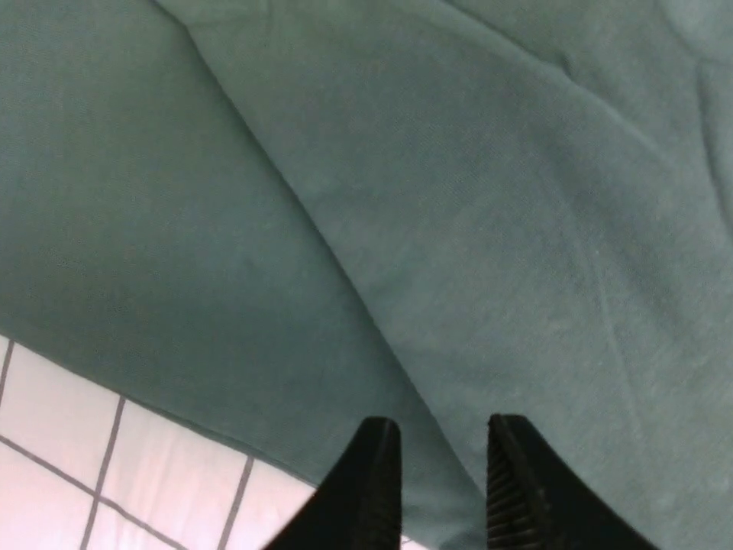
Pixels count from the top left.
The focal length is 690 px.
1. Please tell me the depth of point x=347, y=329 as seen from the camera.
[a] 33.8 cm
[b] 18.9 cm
b
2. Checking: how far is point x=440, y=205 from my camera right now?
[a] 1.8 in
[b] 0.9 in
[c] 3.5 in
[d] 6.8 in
d
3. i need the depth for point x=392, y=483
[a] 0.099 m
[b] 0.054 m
a
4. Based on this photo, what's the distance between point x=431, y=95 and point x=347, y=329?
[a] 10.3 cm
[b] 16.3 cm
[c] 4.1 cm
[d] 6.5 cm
d
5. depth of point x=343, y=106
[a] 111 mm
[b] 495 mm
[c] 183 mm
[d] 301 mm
c
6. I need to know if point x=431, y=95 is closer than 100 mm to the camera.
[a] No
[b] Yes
a
